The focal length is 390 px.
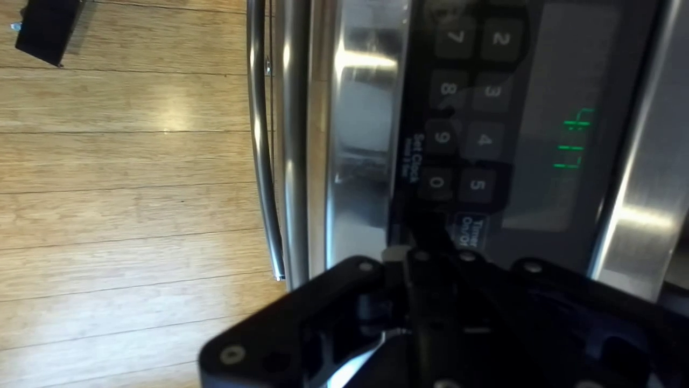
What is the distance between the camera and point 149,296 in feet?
3.567

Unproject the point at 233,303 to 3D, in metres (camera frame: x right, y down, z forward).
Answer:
(-0.338, 0.320, 1.171)

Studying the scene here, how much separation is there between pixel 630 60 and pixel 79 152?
3.458 ft

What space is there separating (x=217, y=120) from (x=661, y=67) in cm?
95.2

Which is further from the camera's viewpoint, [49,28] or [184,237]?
[184,237]

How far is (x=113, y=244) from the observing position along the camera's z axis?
39.78 inches

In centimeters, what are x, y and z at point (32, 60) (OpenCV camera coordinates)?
(-65.9, -28.2, 82.8)

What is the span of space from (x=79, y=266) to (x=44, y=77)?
0.461 m

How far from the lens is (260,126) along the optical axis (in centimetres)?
56.2

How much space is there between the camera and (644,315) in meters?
0.098

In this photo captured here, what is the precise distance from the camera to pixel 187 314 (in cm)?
114.2

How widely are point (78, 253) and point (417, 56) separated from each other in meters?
1.114

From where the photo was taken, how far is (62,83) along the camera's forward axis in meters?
0.857

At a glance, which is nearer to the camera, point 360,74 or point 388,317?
point 388,317

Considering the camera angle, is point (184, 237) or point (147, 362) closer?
point (184, 237)

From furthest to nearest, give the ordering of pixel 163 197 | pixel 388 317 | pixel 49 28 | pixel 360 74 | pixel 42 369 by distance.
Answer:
1. pixel 42 369
2. pixel 163 197
3. pixel 49 28
4. pixel 360 74
5. pixel 388 317

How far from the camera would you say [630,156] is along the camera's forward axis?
15.3 cm

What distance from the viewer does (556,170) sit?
0.540 feet

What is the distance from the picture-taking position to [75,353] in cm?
108.5

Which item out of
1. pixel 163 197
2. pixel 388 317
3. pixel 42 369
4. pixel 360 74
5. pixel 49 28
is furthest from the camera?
pixel 42 369

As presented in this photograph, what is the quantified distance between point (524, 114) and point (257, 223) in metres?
1.006

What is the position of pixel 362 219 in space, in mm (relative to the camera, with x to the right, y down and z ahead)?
(6, 10, 168)

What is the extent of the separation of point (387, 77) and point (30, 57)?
98.7 cm
